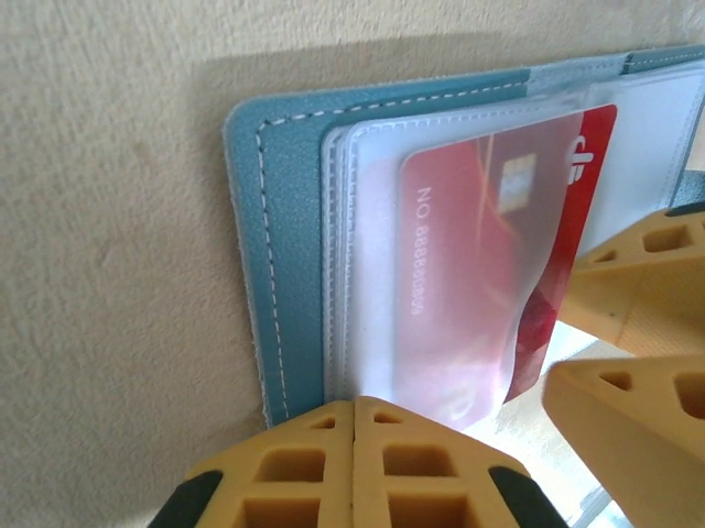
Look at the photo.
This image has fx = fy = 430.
By my estimate, the red card near [485, 275] is 9.2 cm from the camera.
Comparing the spot at pixel [402, 243] and the spot at pixel [530, 442], the smaller distance from the camera belongs to the spot at pixel [402, 243].
The distance between the lens and the spot at pixel [236, 343] is 7.6 cm.
From the red card near [485, 275] to the spot at pixel [410, 314] it is 1.9 cm.
Given the spot at pixel [555, 210] and the spot at pixel [87, 441], the farther one from the lens is the spot at pixel [555, 210].
The camera sees the spot at pixel [604, 441] at a depth of 8.4 cm.
